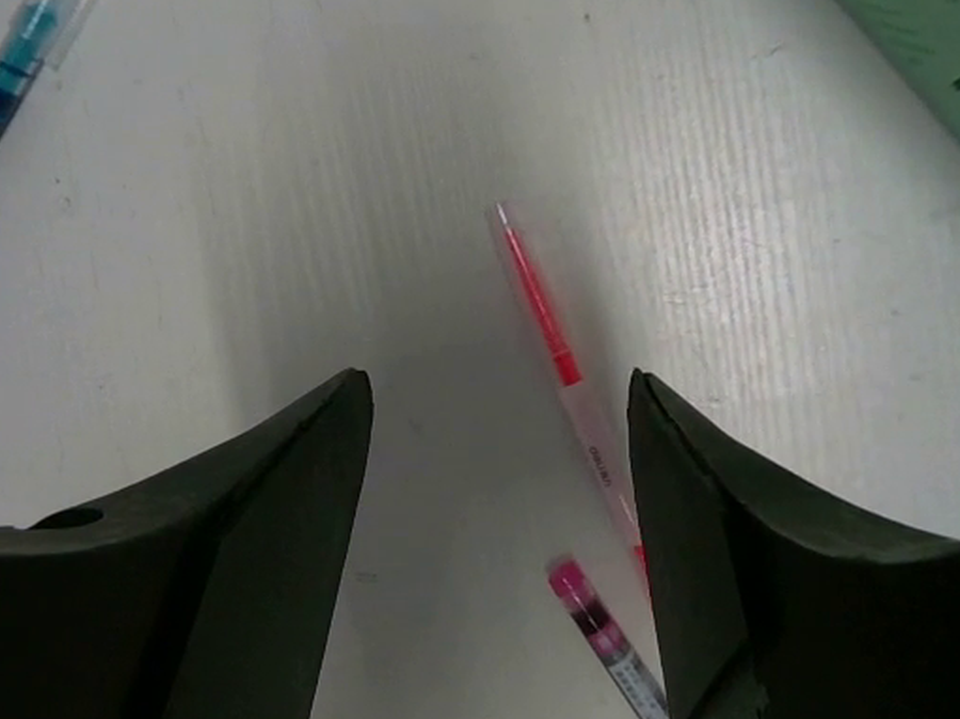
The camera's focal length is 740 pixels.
Input: Panning which way, right or left, would bring the purple pen at x=639, y=689 through the centre of the view before it exits?
Output: right
Input: If air were blown at the purple pen at x=639, y=689 from the outside inward toward the photo's middle, which way would the purple pen at x=639, y=689 be pushed, left or right?
Output: left
